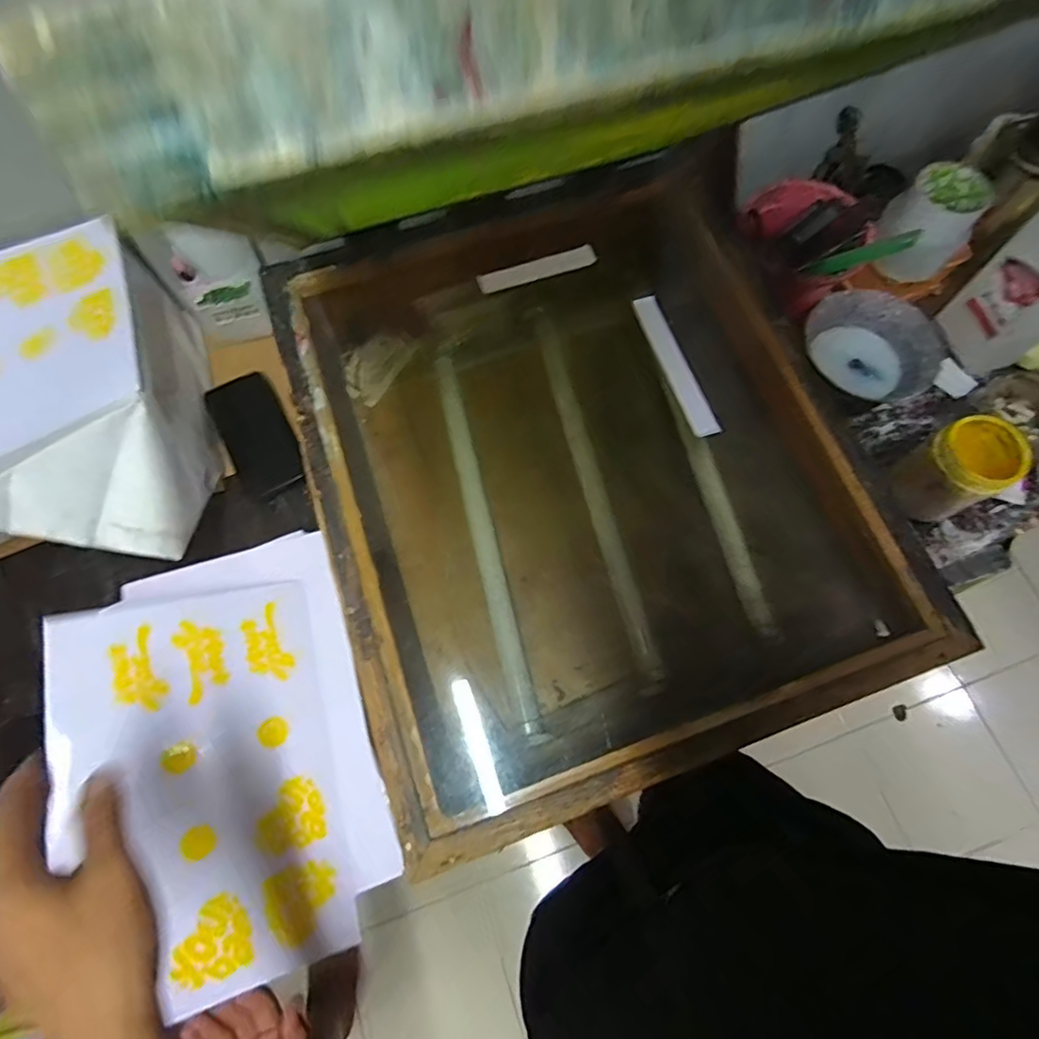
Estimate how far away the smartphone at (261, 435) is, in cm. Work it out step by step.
Opposite edges: (232, 380), (282, 492)
True size parallel to the image plane: about 15.2 cm
Size in pixels = sqrt((282 - 232)^2 + (492 - 380)^2) = 123 px
Focal length: about 570 px
Distance from the camera = focal length * true size / size in pixels = 570 * 15.2 / 123 = 70.4 cm
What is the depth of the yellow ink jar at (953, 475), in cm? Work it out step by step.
Opposite edges: (895, 500), (1024, 435)
True size parallel to the image plane: about 15.7 cm
Size in pixels = sqrt((1024 - 895)^2 + (500 - 435)^2) = 144 px
Distance from the camera = focal length * true size / size in pixels = 570 * 15.7 / 144 = 62.1 cm
